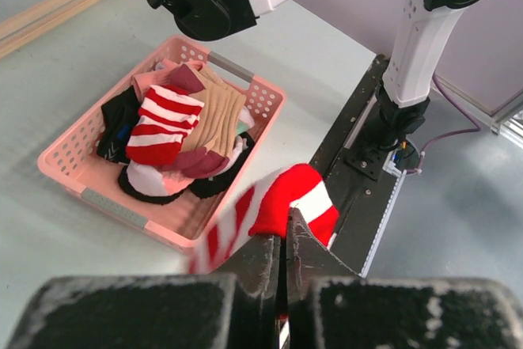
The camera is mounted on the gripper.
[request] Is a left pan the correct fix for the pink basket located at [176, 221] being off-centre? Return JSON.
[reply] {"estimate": "yes"}
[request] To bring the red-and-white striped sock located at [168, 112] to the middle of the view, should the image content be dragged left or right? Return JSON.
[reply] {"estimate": "right"}
